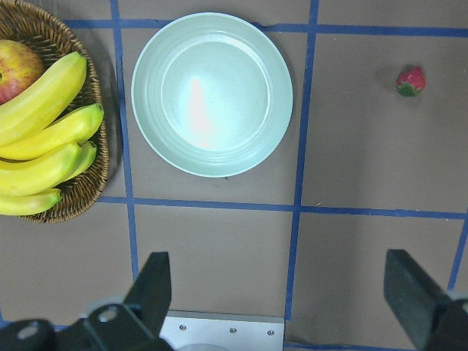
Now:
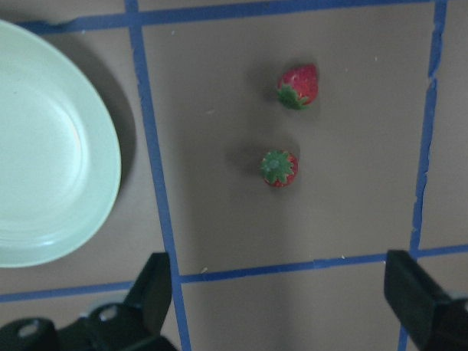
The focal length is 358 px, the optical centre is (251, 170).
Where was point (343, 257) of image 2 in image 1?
[417, 210]
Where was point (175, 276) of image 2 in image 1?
[297, 205]
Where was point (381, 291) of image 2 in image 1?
[440, 242]
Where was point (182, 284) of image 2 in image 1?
[301, 212]
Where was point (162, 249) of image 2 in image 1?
[293, 184]
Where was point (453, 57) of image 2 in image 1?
out of view
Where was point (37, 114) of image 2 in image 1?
[240, 80]
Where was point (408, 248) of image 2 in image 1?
[466, 211]
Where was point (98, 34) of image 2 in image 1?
[289, 35]
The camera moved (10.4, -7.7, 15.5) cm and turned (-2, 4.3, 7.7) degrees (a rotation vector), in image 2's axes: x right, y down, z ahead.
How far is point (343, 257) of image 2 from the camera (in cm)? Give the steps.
In image 1: (417, 210)
Lens distortion: small
With the camera's turn undone = (417, 210) rotated by (2, -4.3, -7.7) degrees = (388, 176)
Disparity in y = 176 - 257 = -81 px
Pixels from centre = 176 - 170 = 6 px
Depth = (focal length × move down - pixels from centre × move ahead) / disparity = (358 × (-7.7) - 6 × 15.5) / (-81) = (-2756.6 - 93) / (-81) = -2849.6 / (-81) = 35.2 cm
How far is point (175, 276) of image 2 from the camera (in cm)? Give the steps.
In image 1: (297, 205)
Lens distortion: small
With the camera's turn undone = (297, 205) rotated by (2, -4.3, -7.7) degrees = (273, 188)
Disparity in x = 273 - 175 = 98 px
Pixels from centre = 273 - 251 = 22 px
Depth = (focal length × move right - pixels from centre × move ahead) / disparity = (358 × 10.4 - 22 × 15.5) / 98 = (3723.2 - 341) / 98 = 3382.2 / 98 = 34.5 cm
